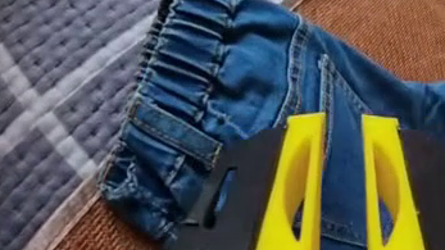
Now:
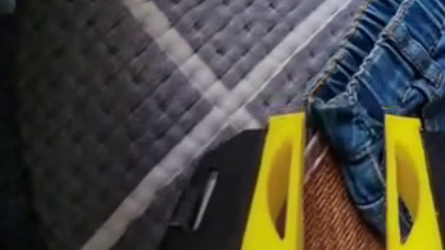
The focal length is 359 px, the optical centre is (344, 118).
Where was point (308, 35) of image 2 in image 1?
[120, 50]
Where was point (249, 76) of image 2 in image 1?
[58, 84]
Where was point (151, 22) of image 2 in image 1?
out of view
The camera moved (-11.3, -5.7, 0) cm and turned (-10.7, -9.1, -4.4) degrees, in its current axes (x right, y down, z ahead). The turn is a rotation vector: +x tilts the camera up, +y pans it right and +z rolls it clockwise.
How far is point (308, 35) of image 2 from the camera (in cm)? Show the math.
Same point in image 1: (120, 50)
Lens distortion: too large to triangulate
Depth ≈ 28.0 cm
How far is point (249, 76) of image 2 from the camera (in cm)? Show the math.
Same point in image 1: (58, 84)
Lens distortion: too large to triangulate
Depth ≈ 25.2 cm
